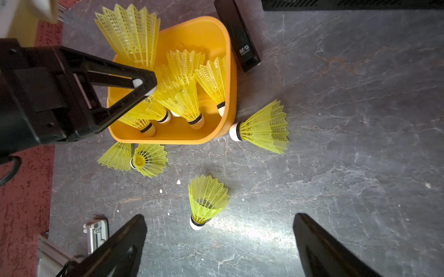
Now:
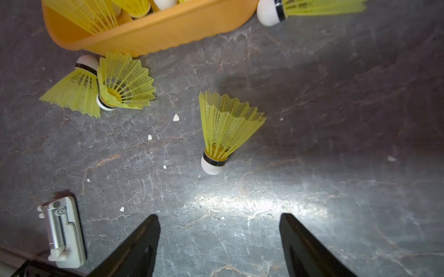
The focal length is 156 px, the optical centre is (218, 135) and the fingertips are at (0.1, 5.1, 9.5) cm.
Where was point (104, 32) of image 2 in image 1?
[143, 140]
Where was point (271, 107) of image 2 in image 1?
[237, 190]
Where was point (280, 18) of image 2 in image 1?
[240, 140]
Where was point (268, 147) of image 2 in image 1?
[233, 217]
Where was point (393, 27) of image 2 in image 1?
[310, 158]
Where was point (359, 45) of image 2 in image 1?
[290, 164]
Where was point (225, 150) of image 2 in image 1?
[203, 219]
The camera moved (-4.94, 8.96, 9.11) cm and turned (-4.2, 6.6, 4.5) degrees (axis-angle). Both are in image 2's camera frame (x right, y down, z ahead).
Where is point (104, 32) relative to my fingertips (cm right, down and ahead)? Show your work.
Match in image 1: (143, 140)
Lens distortion: small
With the camera's turn undone = (143, 140) rotated by (4.2, -6.6, -4.5) degrees = (120, 135)
Shift in y = 135 − 32 = 103 px
Pixels from centre = 135 − 135 = 0 px
Depth = (focal length × move down − pixels from centre × move ahead) ÷ shift = (156 × 8.96 − 0 × 9.11) ÷ 103 = (1397.76 − 0) ÷ 103 = 1397.76 ÷ 103 = 13.6 cm
Right of the camera ≈ -10.0 cm
Down from the camera ≈ -8.4 cm
Offset = (right, down, depth) − fingertips = (-10.0, -8.4, 13.6) − (0.1, 5.1, 9.5) = (-10.1, -13.5, 4.1) cm
Would closing now pinch that exact spot? no
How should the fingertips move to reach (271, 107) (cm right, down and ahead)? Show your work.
Match in image 1: (237, 190)
Lens distortion: small, but non-square pixels can throw off triangulation
Depth by eye ≈ 16.5 cm
Right of the camera ≈ 5.6 cm
Down from the camera ≈ -2.7 cm
Offset = (right, down, depth) − fingertips = (5.6, -2.7, 16.5) − (0.1, 5.1, 9.5) = (5.5, -7.8, 7.0) cm
Would closing now pinch that exact spot? no
